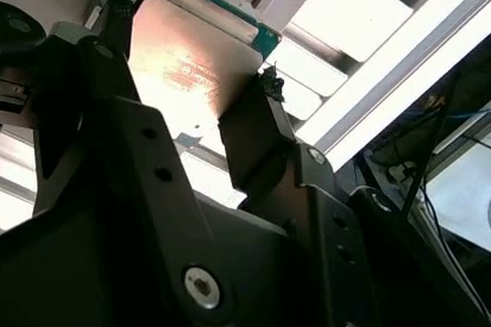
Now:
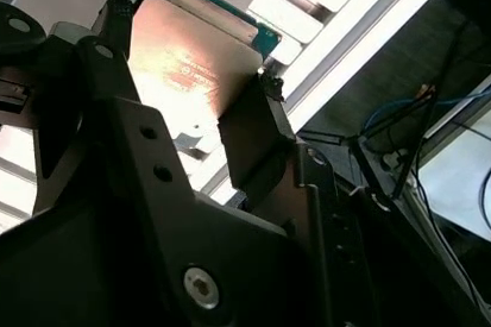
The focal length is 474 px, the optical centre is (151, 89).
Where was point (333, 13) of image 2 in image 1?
[359, 63]
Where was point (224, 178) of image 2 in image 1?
hidden
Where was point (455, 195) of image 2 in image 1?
[464, 209]
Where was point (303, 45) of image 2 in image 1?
[323, 99]
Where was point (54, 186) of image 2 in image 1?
on the gripper
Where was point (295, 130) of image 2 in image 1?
hidden
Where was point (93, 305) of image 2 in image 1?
on the gripper
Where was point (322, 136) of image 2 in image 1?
hidden
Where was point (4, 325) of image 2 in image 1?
on the gripper
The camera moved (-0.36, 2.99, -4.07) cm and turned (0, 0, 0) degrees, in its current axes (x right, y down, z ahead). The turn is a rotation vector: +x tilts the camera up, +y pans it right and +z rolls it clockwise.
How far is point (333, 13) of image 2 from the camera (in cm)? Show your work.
Match in image 1: (359, 63)
Lens distortion: small
Corrected for the turn = (359, 63) rotated by (0, 0, 0) degrees = (359, 63)
Shift in y = 63 - 13 = 50 px
Pixels from centre = 63 - 89 = -26 px
Depth = (focal length * move down - pixels from centre * move ahead) / shift = (474 * 2.99 - (-26) * (-4.07)) / 50 = (1417.26 - 105.82) / 50 = 1311.44 / 50 = 26.2 cm
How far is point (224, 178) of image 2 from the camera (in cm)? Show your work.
Match in image 1: hidden, so can't triangulate
Estimated depth: about 32.8 cm
